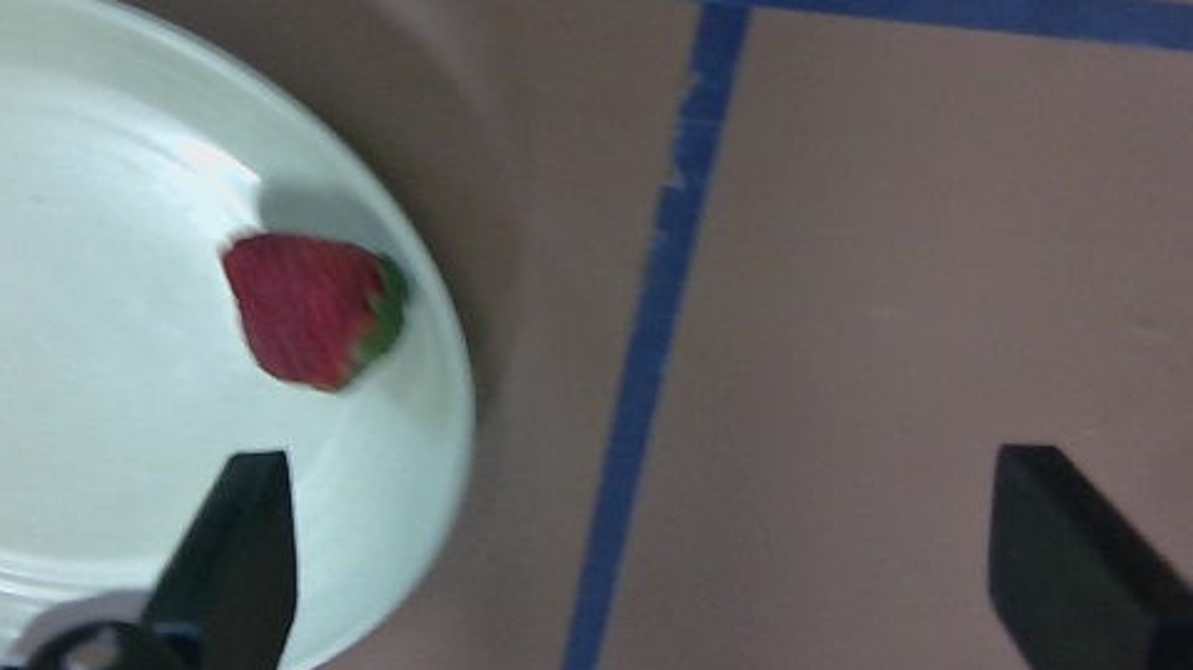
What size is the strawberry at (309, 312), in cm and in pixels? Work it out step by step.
Physical size ≈ 3.2 cm
Edge pixels: (238, 301), (400, 326)
Size in the image = √((400 − 238)² + (326 − 301)²) = 164 px
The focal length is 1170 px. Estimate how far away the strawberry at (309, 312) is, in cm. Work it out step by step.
Depth = focal length × physical size / size in the image = 1170 × 3.2 / 164 = 22.8 cm
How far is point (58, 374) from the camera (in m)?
0.26
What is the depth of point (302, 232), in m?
0.23
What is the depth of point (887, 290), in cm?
25.3
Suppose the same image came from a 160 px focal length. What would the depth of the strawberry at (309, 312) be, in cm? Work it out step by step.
Depth = focal length × physical size / size in the image = 160 × 3.2 / 164 = 3.1 cm
